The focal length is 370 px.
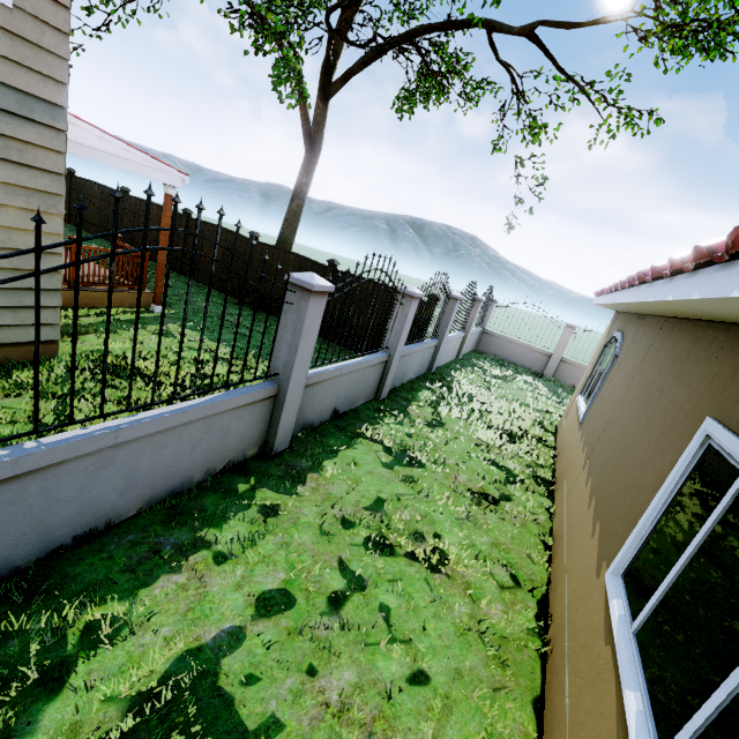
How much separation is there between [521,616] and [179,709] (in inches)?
116

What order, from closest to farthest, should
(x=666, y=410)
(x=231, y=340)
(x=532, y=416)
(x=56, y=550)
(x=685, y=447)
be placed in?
(x=685, y=447)
(x=56, y=550)
(x=666, y=410)
(x=231, y=340)
(x=532, y=416)

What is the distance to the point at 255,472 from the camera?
14.7ft

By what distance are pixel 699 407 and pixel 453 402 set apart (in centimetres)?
619

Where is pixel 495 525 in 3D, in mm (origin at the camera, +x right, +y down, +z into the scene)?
(1672, 2069, 4887)

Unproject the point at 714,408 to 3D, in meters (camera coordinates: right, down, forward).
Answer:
(2.27, 0.25, 2.43)

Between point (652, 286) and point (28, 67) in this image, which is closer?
point (652, 286)

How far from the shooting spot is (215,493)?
156 inches

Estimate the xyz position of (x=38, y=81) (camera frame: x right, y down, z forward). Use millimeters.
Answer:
(-3756, -3271, 4195)

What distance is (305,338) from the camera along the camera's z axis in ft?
14.7

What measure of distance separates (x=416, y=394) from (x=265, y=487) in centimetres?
510

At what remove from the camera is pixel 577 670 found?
2629 millimetres

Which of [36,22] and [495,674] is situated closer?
[495,674]

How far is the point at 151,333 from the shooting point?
24.7 ft

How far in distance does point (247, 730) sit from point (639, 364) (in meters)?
5.32

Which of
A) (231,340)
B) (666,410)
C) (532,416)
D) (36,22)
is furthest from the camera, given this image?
(532,416)

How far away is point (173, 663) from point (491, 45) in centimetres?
1219

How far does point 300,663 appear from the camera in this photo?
2.68 metres

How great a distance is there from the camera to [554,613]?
359 cm

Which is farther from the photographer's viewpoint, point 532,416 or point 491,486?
point 532,416

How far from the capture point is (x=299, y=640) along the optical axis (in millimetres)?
2826

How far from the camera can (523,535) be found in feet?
16.0

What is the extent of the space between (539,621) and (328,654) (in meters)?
2.19
